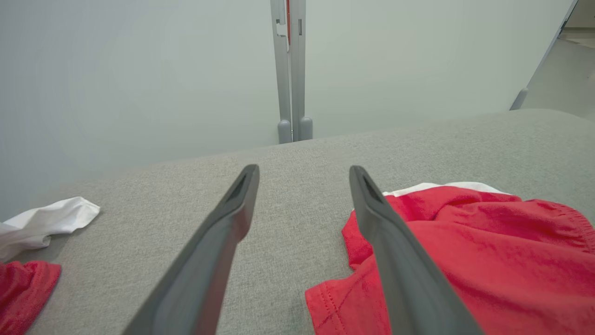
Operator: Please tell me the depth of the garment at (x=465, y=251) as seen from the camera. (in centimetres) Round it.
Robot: It's about 16 centimetres away.
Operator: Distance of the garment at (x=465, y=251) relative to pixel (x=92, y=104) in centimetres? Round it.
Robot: Roughly 72 centimetres in a straight line.
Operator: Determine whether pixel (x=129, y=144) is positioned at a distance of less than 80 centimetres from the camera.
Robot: Yes
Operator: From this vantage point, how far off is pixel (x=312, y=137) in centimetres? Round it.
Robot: I'd estimate 73 centimetres.
